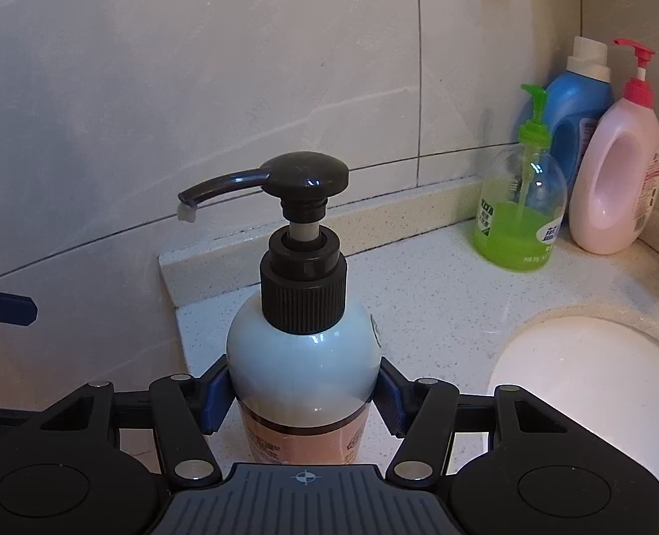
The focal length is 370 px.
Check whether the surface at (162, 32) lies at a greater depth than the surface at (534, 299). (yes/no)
no
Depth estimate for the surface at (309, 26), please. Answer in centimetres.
about 23.5 centimeters
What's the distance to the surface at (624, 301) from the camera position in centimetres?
about 28.2 centimeters
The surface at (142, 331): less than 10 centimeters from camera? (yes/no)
no
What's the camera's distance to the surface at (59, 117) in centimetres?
about 19.1 centimeters
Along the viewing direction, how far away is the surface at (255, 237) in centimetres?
about 29.7 centimeters
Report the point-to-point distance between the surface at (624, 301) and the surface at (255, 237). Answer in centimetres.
about 35.6 centimeters
